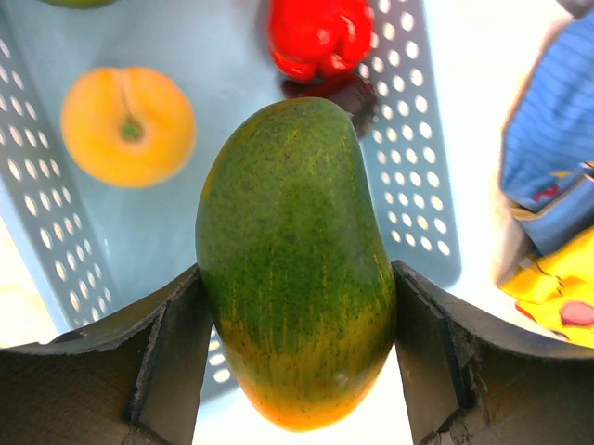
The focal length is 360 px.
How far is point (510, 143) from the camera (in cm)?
31.7
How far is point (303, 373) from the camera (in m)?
0.096
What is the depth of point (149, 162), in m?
0.179
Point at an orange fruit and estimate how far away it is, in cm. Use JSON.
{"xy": [126, 120], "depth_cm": 16.7}
